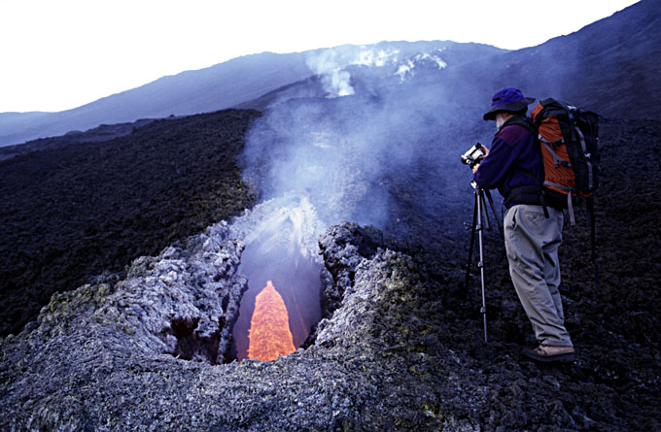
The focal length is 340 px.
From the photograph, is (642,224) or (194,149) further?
(194,149)

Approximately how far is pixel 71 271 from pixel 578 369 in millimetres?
7389

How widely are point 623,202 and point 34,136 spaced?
6159cm

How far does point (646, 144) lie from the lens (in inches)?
305

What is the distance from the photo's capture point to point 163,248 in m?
6.04

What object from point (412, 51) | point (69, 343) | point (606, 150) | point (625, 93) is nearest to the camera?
point (69, 343)

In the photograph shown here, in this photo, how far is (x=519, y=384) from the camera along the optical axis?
8.25ft

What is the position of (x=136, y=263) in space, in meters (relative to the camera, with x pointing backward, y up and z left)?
(-5.16, -0.72, 2.93)

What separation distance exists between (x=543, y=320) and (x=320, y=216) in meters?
4.79

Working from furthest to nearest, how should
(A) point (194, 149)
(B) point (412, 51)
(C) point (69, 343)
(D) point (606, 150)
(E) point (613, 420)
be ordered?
1. (B) point (412, 51)
2. (A) point (194, 149)
3. (D) point (606, 150)
4. (C) point (69, 343)
5. (E) point (613, 420)

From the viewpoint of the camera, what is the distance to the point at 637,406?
7.68ft

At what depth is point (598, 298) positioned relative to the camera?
12.4 ft

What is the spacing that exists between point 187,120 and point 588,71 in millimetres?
20225

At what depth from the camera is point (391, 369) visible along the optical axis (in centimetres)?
284

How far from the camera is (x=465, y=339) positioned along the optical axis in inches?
123

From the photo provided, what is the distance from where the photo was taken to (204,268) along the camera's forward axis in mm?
5160

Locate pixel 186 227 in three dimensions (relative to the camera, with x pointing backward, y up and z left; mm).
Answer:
(-6461, -221, 2730)

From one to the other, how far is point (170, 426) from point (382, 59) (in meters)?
52.3

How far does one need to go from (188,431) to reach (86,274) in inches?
186

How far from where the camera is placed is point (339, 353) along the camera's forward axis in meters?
3.09

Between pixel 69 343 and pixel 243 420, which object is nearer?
pixel 243 420

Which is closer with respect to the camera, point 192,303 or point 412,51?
point 192,303

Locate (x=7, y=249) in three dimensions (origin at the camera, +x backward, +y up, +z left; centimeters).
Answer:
(-698, -67, 660)
